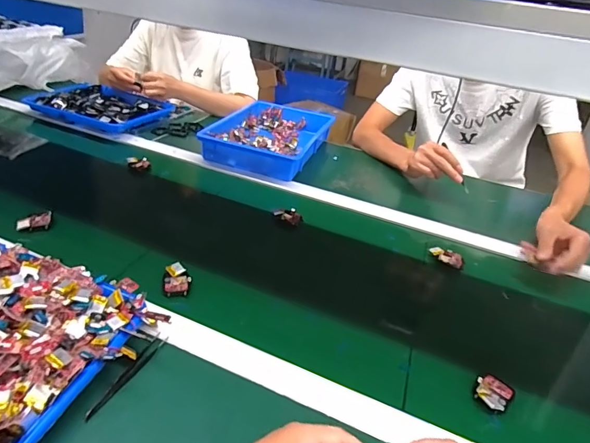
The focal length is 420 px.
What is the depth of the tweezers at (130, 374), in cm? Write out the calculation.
Opposite edges: (161, 339), (84, 421)
True span across the view ≈ 12.4 cm
Span in pixels = √((161 − 84)² + (421 − 339)²) = 112 px
Depth = focal length × true span ÷ span in pixels = 420 × 12.4 ÷ 112 = 46.5 cm
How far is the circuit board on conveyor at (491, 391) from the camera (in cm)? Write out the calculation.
Opposite edges: (476, 379), (511, 402)
True span across the view ≈ 4.8 cm
Span in pixels = √((511 − 476)² + (402 − 379)²) = 42 px
Depth = focal length × true span ÷ span in pixels = 420 × 4.8 ÷ 42 = 48.0 cm
